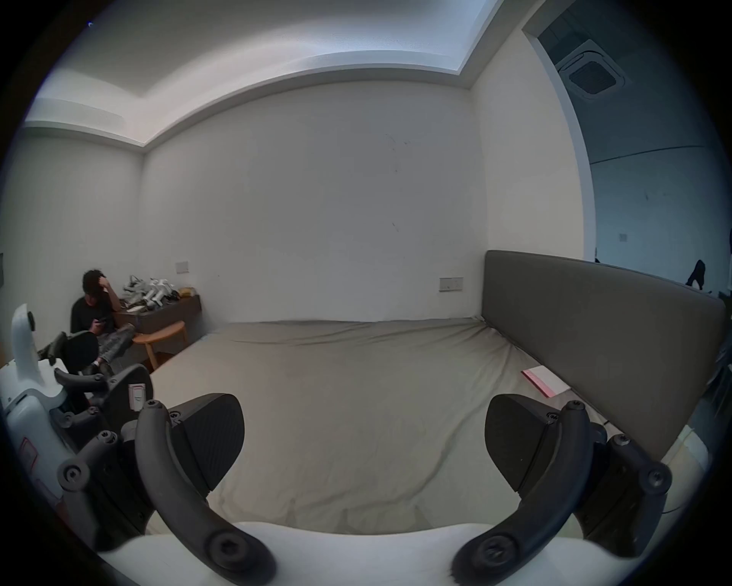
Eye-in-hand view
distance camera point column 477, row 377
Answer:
~0.796 metres
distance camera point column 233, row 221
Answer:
~1.362 metres
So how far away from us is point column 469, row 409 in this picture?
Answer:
~0.620 metres
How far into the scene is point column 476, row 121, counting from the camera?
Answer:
~1.160 metres
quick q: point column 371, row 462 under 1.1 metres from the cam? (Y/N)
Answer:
Y
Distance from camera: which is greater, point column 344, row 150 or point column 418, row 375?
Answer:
point column 344, row 150
